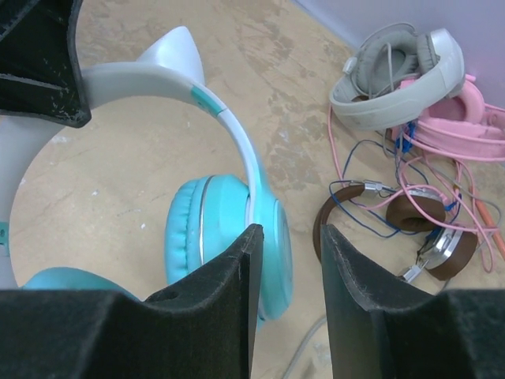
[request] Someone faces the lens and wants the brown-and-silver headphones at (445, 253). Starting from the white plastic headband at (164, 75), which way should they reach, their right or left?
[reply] left
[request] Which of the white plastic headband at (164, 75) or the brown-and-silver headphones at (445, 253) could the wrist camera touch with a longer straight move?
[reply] the brown-and-silver headphones
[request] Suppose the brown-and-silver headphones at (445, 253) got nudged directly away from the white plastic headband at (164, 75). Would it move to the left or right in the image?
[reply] right
